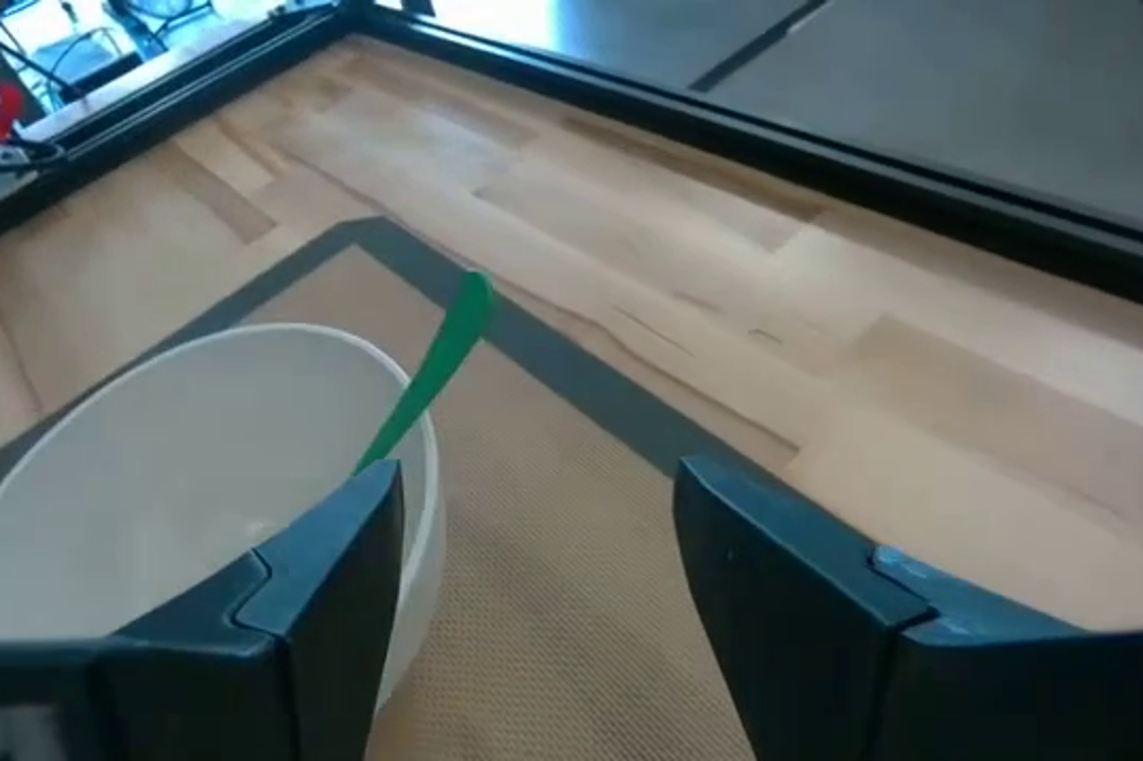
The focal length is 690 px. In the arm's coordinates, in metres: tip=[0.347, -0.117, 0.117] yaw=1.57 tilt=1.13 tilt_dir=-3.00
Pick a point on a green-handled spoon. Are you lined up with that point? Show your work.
Green-handled spoon: at (472, 309)
Where the gripper would land if it went straight down: (647, 725)
Gap right in the image: about -0.022 m
Gap up in the image: about 0.076 m
Image right, in the arm's axes = (cos(yaw), sin(yaw)) = (cos(1.57), sin(1.57)) = (0.001, 1.000)
Image up, in the arm's axes = (-sin(yaw), cos(yaw)) = (-1.000, 0.001)
Move = gap right * image right + gap up * image up = -0.022 * (0.001, 1.000) + 0.076 * (-1.000, 0.001) = (-0.076, -0.022) m
New position = tip + move = (0.347, -0.117) + (-0.076, -0.022) = (0.271, -0.139) m
Distance to move = sqrt((-0.076)^2 + (-0.022)^2) = 0.079 m
Lined up (within 0.02 m)? 0.079 >= 0.02, so no
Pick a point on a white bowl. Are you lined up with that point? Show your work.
White bowl: at (202, 449)
Where the gripper would land if it went straight down: (647, 725)
Gap right in the image: about -0.138 m
Gap up in the image: about 0.087 m
Image right, in the arm's axes = (cos(yaw), sin(yaw)) = (cos(1.57), sin(1.57)) = (0.001, 1.000)
Image up, in the arm's axes = (-sin(yaw), cos(yaw)) = (-1.000, 0.001)
Move = gap right * image right + gap up * image up = -0.138 * (0.001, 1.000) + 0.087 * (-1.000, 0.001) = (-0.087, -0.138) m
New position = tip + move = (0.347, -0.117) + (-0.087, -0.138) = (0.260, -0.255) m
Distance to move = sqrt((-0.087)^2 + (-0.138)^2) = 0.163 m
Lined up (within 0.02 m)? 0.163 >= 0.02, so no
